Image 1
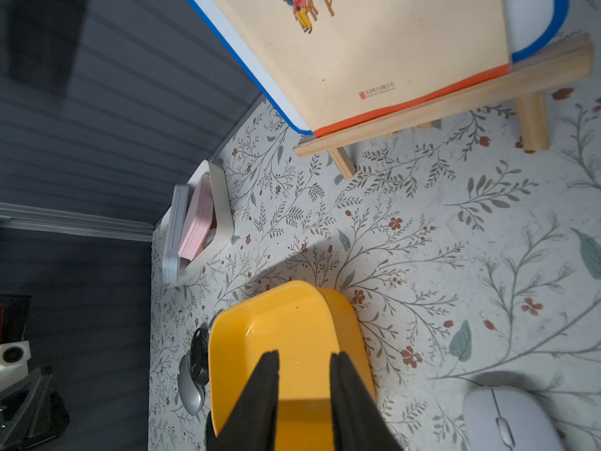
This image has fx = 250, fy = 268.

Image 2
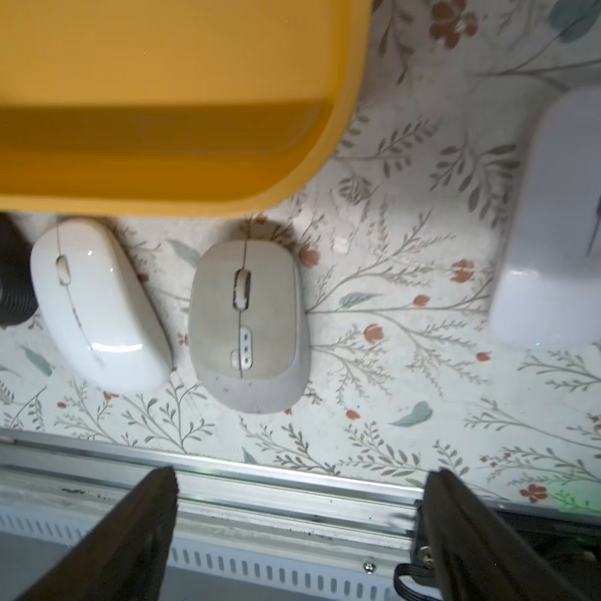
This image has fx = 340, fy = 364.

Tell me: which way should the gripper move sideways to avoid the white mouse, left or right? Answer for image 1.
left

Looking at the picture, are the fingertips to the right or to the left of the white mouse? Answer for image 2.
left

